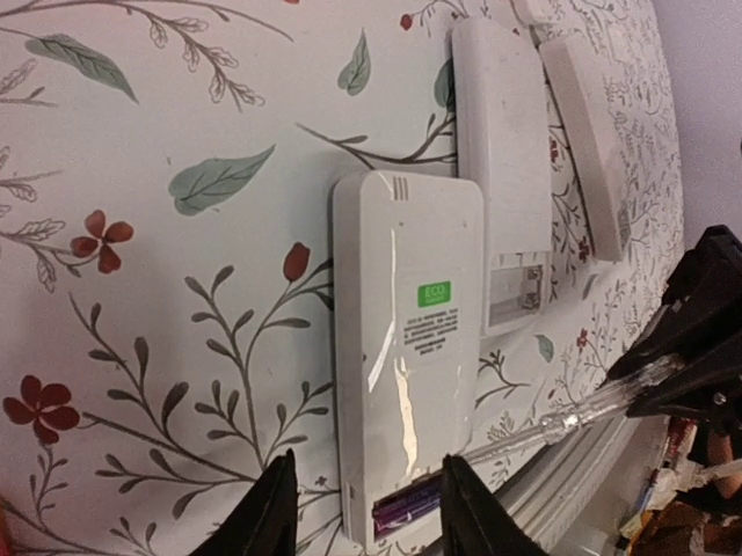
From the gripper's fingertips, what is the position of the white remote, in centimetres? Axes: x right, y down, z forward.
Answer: (1.1, -3.3, 2.3)
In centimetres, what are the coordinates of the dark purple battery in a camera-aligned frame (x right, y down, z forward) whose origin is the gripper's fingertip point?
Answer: (1.5, 3.5, 3.7)
